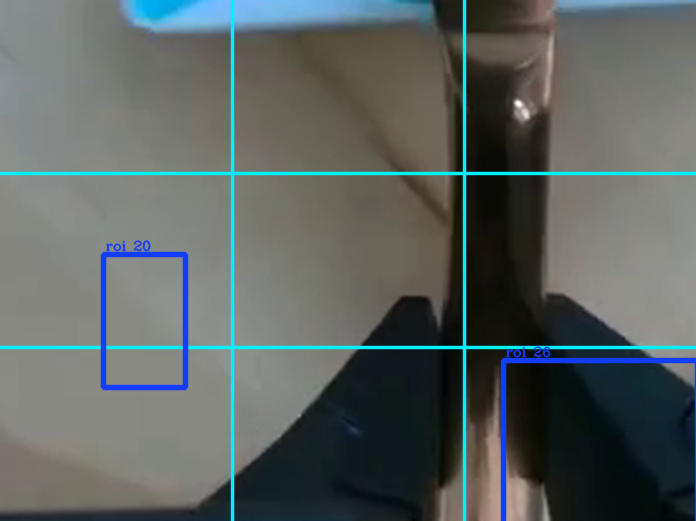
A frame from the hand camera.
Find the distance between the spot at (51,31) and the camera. ~10.4 centimetres
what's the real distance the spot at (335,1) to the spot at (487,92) ~2.0 centimetres
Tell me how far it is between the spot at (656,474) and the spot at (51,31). ~8.6 centimetres
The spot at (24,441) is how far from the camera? ~12.9 centimetres
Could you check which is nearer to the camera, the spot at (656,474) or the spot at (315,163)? The spot at (656,474)
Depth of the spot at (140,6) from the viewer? ~9.3 centimetres
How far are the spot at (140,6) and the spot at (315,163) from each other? ~2.9 centimetres
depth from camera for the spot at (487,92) ~9.1 centimetres
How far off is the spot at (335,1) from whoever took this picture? ~9.3 centimetres
